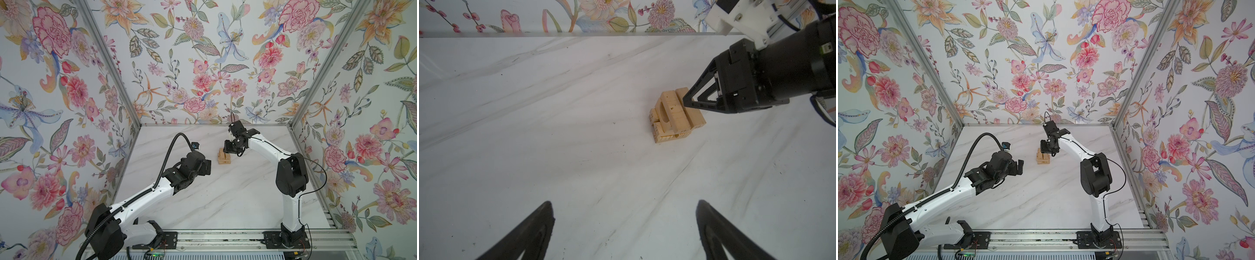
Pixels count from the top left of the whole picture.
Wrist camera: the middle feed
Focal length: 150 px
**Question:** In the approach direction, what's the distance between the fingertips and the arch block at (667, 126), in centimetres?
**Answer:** 17.6

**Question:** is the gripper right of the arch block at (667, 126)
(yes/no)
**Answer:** no

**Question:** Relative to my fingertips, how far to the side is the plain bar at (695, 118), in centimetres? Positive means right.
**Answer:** +12.3

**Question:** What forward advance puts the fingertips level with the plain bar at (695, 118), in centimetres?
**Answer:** 16.8

